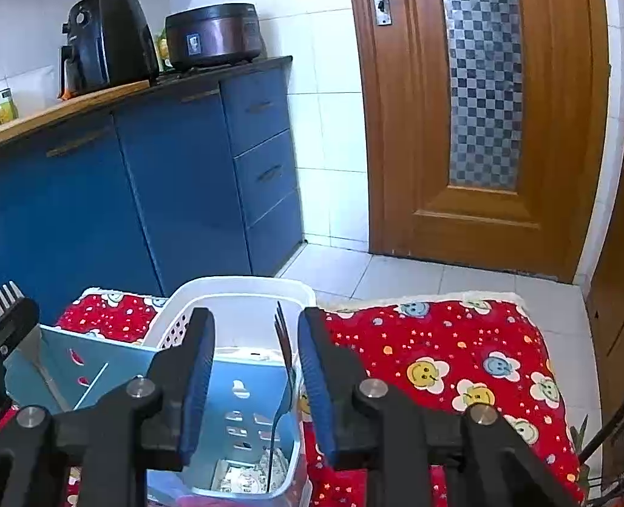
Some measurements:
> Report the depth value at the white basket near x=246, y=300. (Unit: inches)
13.3 in
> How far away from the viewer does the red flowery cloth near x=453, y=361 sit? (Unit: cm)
32.3 cm
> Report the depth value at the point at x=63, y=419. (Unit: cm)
6.5 cm
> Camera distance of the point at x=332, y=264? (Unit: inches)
58.3 in
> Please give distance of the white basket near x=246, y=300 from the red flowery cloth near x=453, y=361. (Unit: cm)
20.2 cm
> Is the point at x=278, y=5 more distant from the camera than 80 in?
no
